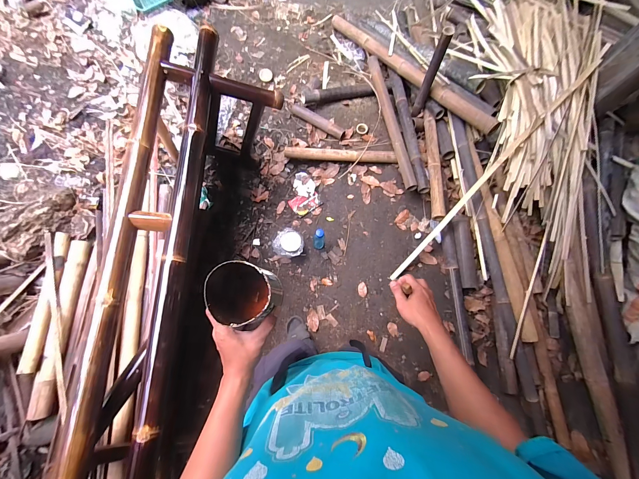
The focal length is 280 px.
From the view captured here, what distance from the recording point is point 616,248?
4.984 feet

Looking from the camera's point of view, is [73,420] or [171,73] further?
[171,73]

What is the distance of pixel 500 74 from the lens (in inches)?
54.68

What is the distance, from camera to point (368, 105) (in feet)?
6.13

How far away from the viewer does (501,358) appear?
1.42 meters

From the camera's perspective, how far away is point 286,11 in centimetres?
213.2

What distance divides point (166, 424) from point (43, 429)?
940 mm

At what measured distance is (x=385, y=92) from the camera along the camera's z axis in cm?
183.1

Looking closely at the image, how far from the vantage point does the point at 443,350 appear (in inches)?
18.88

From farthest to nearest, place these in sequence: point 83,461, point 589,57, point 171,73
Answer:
point 589,57
point 171,73
point 83,461

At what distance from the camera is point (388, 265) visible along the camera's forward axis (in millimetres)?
1558

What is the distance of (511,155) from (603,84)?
53.9 centimetres

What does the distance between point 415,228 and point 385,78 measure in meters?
1.08

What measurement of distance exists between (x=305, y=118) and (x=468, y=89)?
1.00 metres

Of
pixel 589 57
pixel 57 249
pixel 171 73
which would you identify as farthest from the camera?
pixel 589 57

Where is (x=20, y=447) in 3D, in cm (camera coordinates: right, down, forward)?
(-126.6, 88.4, 116.5)

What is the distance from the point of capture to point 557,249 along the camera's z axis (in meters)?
1.41

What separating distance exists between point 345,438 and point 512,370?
5.003ft

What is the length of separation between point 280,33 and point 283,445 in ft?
8.15

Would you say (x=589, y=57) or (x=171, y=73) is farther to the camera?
(x=589, y=57)

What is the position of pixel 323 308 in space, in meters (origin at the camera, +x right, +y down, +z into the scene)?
(0.019, 0.373, 1.497)

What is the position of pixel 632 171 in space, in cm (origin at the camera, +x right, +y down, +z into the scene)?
(171.0, -37.2, 150.3)

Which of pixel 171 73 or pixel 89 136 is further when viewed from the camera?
pixel 89 136
